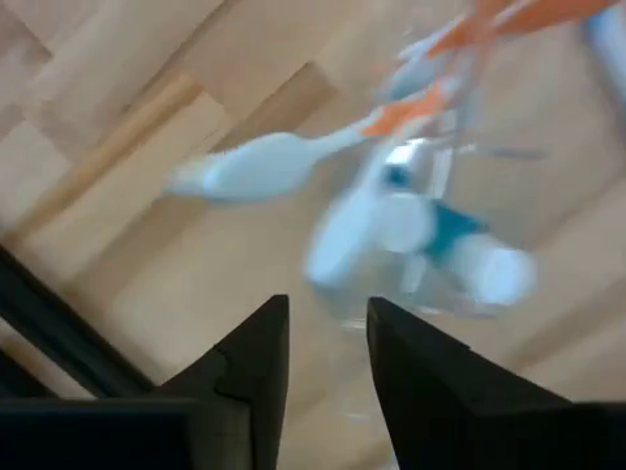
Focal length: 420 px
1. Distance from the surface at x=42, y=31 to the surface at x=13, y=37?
15 millimeters.
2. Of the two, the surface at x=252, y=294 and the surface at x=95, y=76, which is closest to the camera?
The surface at x=95, y=76.
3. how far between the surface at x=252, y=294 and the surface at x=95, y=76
147 millimeters.
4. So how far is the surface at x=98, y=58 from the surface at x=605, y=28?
262 millimeters.
